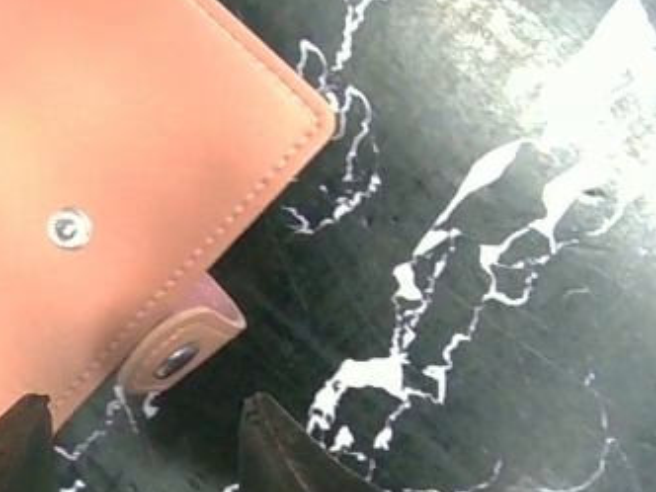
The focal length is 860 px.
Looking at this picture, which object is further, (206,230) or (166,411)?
(166,411)

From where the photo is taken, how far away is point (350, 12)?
179mm

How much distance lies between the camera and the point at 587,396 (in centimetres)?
18.7

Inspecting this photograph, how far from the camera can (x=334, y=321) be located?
18.8 centimetres

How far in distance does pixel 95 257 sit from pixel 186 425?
0.157ft

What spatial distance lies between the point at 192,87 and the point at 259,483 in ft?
0.271

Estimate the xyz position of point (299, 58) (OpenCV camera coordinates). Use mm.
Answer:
(-7, -38, 181)

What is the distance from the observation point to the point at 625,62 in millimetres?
179

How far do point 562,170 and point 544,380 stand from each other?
0.043 m

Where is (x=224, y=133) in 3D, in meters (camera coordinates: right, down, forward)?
(-0.020, -0.021, 0.165)

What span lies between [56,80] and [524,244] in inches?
3.91

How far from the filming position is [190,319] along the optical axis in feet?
0.554

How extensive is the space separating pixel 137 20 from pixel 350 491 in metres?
0.102

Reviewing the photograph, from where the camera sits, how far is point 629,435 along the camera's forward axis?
188 millimetres

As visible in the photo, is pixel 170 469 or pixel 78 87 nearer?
pixel 78 87

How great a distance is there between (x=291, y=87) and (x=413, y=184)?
3.5cm

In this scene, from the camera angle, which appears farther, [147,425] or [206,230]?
[147,425]

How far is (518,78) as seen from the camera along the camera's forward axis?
0.590 feet

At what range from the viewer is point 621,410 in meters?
0.187

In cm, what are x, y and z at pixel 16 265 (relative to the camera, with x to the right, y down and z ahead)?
(-6.4, 0.4, 16.9)

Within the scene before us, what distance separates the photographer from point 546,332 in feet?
0.610
